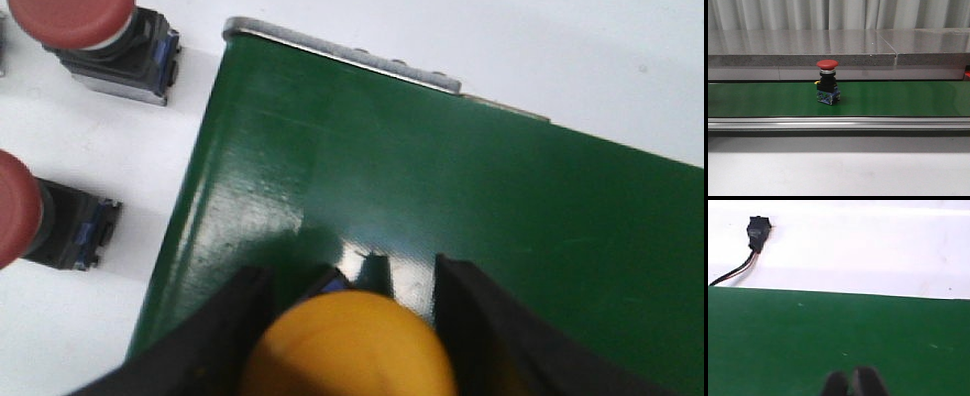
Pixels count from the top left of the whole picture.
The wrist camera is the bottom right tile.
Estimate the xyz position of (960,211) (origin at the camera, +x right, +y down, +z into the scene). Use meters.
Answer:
(0.125, -0.090, 0.499)

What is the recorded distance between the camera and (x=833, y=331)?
1.171 ft

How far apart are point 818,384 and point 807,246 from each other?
197mm

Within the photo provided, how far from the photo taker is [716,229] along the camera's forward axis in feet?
1.73

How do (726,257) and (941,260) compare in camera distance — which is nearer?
(941,260)

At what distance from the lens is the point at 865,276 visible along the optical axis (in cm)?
46.7

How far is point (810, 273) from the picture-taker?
477 mm

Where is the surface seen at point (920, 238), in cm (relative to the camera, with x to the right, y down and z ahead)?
(8.1, -5.9, 48.5)

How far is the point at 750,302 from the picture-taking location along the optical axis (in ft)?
1.25

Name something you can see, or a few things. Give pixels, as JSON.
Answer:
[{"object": "cable", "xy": [757, 233]}]

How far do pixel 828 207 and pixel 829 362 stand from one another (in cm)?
23.2

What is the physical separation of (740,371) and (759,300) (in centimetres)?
5.9

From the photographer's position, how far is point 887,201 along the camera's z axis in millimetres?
520

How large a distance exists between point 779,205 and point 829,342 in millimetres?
236

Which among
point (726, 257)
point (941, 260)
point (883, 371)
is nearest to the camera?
point (883, 371)

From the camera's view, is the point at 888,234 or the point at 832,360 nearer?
the point at 832,360

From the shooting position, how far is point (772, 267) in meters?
0.49

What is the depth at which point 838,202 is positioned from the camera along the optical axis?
0.53 m
